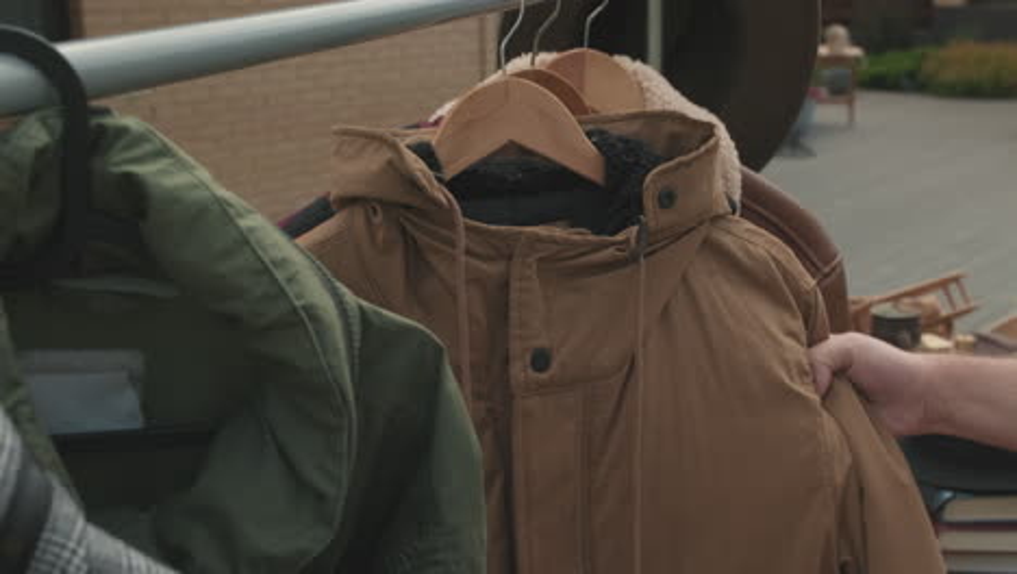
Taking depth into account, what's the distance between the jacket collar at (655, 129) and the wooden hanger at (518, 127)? roughly 14 cm
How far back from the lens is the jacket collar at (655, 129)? roughly 183 cm
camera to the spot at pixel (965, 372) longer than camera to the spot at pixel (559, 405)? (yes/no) yes
